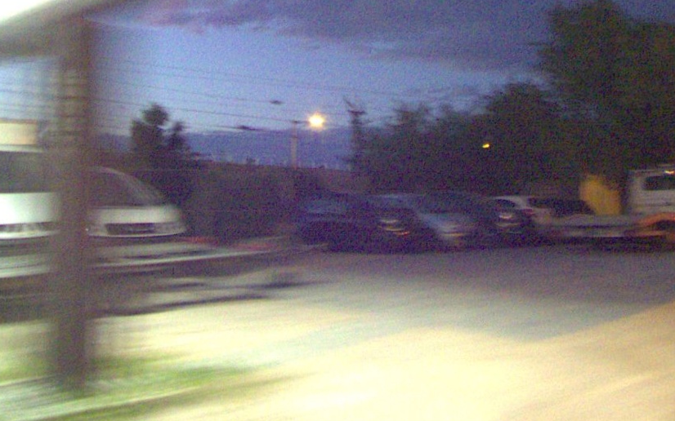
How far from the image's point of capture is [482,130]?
28.0 m

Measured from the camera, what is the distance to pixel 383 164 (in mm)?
25774

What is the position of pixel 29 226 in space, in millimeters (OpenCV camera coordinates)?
(-2081, 105, 5325)

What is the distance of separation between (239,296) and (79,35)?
5922mm

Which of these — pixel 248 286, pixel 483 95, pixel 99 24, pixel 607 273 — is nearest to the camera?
pixel 99 24

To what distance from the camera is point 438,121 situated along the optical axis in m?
27.0

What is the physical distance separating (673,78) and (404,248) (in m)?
9.98

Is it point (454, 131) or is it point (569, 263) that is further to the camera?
point (454, 131)

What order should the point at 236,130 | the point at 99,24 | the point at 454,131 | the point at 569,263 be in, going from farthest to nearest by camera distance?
the point at 236,130 → the point at 454,131 → the point at 569,263 → the point at 99,24

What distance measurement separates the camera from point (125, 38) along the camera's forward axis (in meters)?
5.44

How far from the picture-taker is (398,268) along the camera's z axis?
1455cm

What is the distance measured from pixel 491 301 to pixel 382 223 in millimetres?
8612

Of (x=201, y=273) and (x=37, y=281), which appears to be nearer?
(x=37, y=281)

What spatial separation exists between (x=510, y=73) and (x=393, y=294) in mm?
24852

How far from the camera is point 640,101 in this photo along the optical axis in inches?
986

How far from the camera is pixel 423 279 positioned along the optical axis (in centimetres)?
1282

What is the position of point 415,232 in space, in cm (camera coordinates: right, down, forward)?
(181, 49, 1954)

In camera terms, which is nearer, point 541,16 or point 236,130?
point 541,16

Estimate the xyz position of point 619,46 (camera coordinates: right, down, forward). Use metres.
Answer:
(8.85, -5.00, 26.32)

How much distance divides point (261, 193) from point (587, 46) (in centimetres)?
1454

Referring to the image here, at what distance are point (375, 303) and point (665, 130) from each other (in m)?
19.4

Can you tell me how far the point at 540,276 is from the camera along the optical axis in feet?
44.9

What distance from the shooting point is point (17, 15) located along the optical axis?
18.0 feet
